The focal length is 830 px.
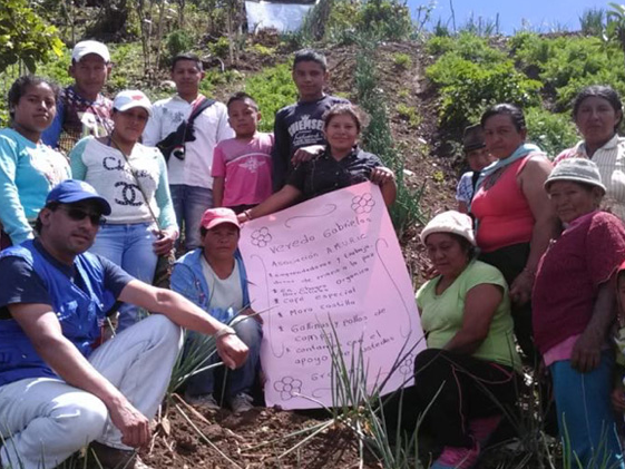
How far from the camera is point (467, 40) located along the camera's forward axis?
14292 mm

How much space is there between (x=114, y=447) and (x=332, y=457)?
39.8 inches

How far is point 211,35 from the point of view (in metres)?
15.5

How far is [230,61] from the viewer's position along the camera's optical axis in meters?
13.6

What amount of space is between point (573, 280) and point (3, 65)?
18.6ft

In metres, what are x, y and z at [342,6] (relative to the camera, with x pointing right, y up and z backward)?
(0.66, 5.02, -18.30)

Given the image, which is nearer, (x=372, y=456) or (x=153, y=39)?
(x=372, y=456)

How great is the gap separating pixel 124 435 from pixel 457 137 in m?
7.56

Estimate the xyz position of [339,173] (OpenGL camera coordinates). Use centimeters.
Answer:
(15, 35, -481)

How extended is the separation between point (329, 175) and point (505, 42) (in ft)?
38.5

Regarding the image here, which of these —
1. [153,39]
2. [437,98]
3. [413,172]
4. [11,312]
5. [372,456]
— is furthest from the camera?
[153,39]

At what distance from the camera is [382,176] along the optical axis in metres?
4.74

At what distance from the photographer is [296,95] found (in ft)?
36.6

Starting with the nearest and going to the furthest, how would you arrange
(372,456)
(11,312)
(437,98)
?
(11,312) < (372,456) < (437,98)

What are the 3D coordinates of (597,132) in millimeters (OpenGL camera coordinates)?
(1397, 502, -4060)

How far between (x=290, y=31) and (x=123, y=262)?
485 inches

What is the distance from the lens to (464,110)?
9961 mm

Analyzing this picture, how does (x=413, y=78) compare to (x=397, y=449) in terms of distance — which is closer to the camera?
(x=397, y=449)

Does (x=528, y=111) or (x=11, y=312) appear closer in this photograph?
(x=11, y=312)

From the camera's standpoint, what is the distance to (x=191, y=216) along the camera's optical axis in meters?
5.96

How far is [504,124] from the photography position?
4.24 meters

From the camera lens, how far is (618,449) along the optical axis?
3.39m

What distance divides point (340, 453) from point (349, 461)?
6 centimetres
